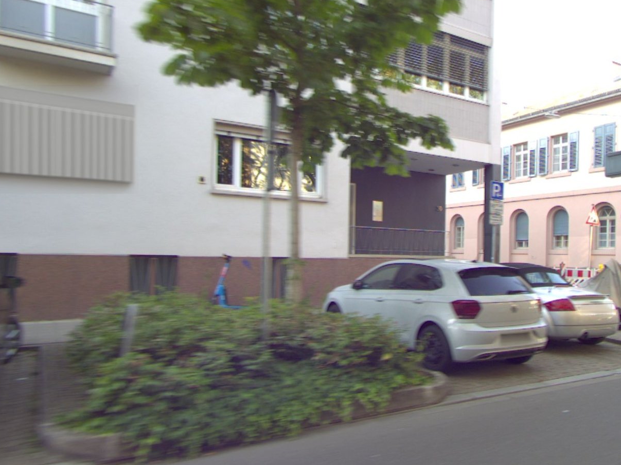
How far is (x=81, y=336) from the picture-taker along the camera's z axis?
6166 mm

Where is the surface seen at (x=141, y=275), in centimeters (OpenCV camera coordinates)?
(-342, 85, 1052)

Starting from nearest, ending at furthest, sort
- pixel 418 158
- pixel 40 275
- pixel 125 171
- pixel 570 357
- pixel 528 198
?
pixel 570 357 < pixel 40 275 < pixel 125 171 < pixel 418 158 < pixel 528 198

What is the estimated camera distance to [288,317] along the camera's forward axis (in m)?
5.79

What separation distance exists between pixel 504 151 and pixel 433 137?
24.0 m

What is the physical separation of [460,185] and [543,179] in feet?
20.2

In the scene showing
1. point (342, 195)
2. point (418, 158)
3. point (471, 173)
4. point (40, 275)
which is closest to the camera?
point (40, 275)

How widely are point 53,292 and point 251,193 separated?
433cm

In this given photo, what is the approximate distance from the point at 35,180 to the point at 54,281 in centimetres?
179

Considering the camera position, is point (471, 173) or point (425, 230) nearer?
point (425, 230)

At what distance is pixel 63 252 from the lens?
31.9 ft

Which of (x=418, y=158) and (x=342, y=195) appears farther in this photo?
(x=418, y=158)

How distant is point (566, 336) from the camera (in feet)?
28.9

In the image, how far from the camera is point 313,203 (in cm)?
1219

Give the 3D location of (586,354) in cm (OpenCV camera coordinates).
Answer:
(425, 180, 746)

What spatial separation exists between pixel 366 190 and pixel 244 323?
11035mm

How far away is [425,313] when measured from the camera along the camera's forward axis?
651cm

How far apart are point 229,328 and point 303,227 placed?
23.7 ft

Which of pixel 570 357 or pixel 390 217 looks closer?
pixel 570 357

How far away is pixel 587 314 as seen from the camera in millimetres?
7711

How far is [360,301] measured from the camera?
779cm

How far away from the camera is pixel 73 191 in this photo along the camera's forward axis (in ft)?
32.3

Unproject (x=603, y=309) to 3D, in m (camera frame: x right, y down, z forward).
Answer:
(4.77, 1.19, 7.92)
